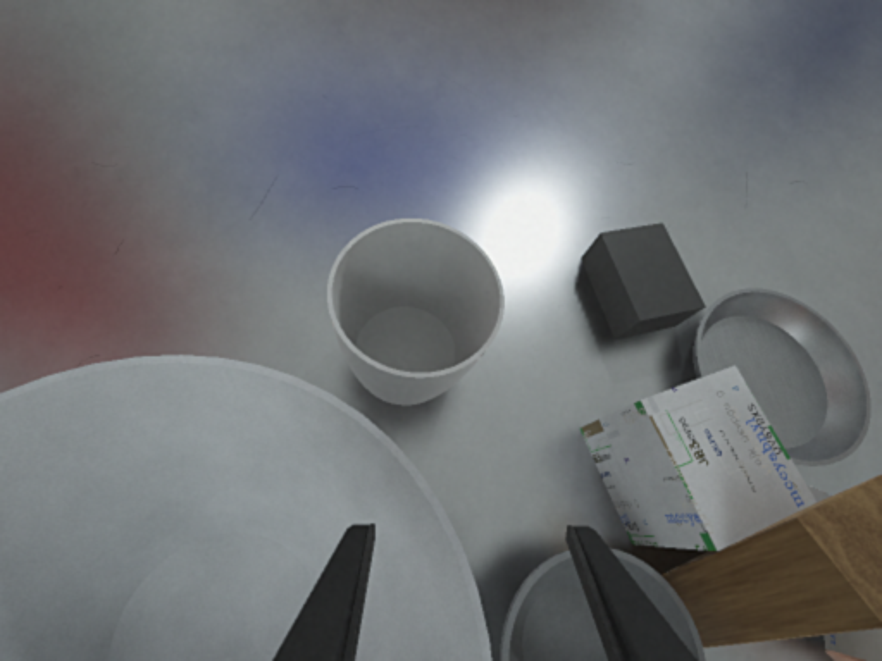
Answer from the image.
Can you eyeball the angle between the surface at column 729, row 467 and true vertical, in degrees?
90°
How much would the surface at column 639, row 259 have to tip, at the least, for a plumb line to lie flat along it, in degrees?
90°
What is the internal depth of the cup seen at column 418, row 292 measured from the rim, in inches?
2.8 inches
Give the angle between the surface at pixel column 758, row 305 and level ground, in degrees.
58°
